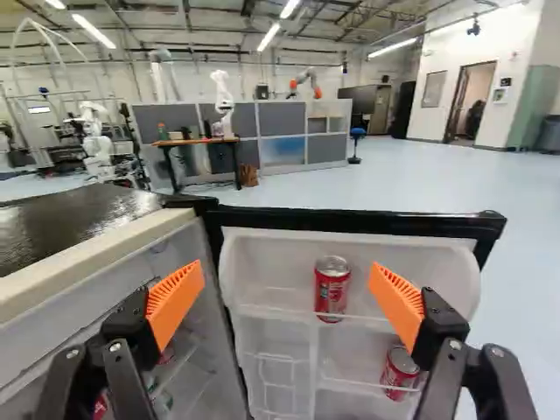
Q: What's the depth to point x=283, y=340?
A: Approximately 0.416 m.
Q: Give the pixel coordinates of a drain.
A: No drain in this image.
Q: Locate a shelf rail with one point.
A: x=284, y=313
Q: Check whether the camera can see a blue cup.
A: No.
